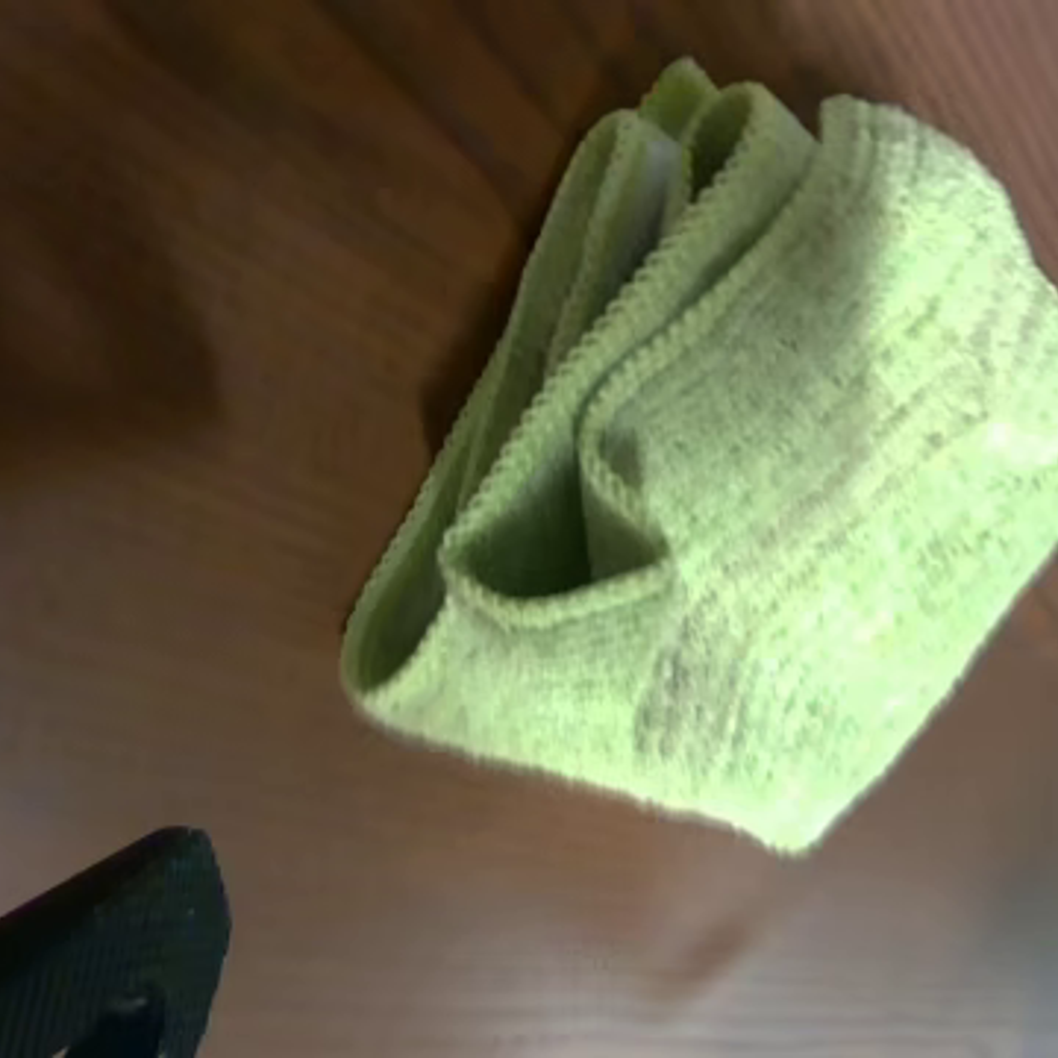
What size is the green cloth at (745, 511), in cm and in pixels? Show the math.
Actual size: about 12.3 cm
Edge pixels: (611, 789), (930, 130)
Size in the image = sqrt((930 - 611)^2 + (789 - 130)^2) = 732 px
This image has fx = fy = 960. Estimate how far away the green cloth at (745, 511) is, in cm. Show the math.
Distance from the camera = focal length * actual size / size in the image = 960 * 12.3 / 732 = 16.1 cm
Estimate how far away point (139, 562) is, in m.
0.136
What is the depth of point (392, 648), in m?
0.155
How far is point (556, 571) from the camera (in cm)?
14.5
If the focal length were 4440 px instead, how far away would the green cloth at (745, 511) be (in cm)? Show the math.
Distance from the camera = focal length * actual size / size in the image = 4440 * 12.3 / 732 = 74.6 cm
